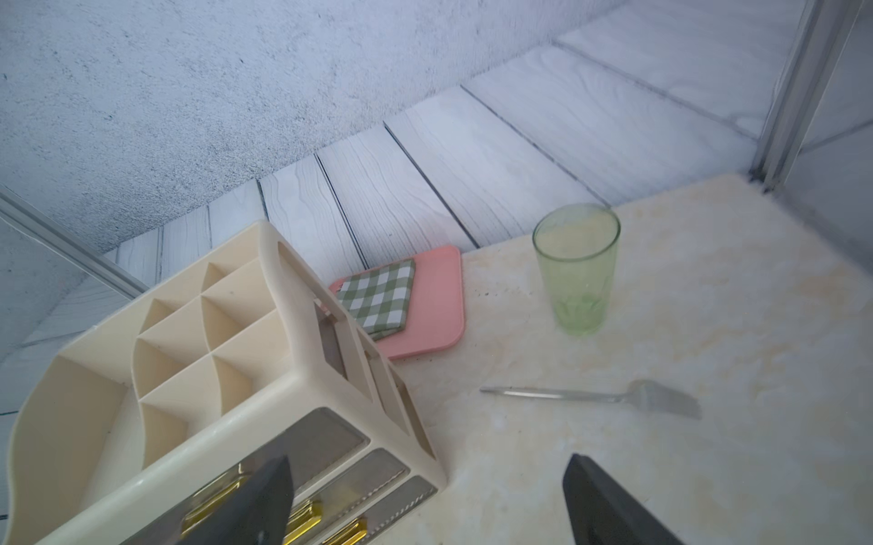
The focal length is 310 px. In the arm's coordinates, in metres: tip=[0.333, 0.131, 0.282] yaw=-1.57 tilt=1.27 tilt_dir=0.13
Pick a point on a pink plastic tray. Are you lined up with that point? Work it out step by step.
Pink plastic tray: pixel (439, 302)
Going straight down, the gripper lands: below the image
Error right in the image ≈ -0.090 m
Error up in the image ≈ 0.302 m
Image right, in the arm's axes = (cos(yaw), sin(yaw)) = (cos(-1.57), sin(-1.57)) = (0.001, -1.000)
Image up, in the arm's axes = (-sin(yaw), cos(yaw)) = (1.000, 0.001)
Move = error right × image right + error up × image up = -0.090 × (0.001, -1.000) + 0.302 × (1.000, 0.001) = (0.302, 0.090) m
Target = tip + move = (0.333, 0.131) + (0.302, 0.090) = (0.635, 0.221) m
Length of the move = √(0.302² + 0.090²) = 0.315 m
Lined up (within 0.02 m)? 0.315 ≥ 0.02, so no
